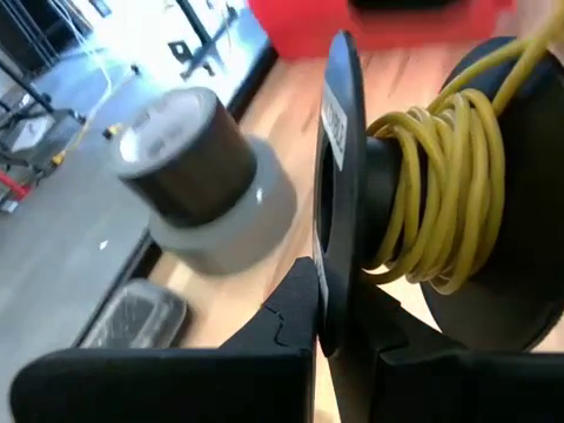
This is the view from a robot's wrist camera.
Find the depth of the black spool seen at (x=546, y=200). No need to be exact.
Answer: ~84 mm
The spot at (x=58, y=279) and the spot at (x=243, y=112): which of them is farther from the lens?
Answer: the spot at (x=58, y=279)
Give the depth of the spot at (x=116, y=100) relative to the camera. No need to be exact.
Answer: ~3039 mm
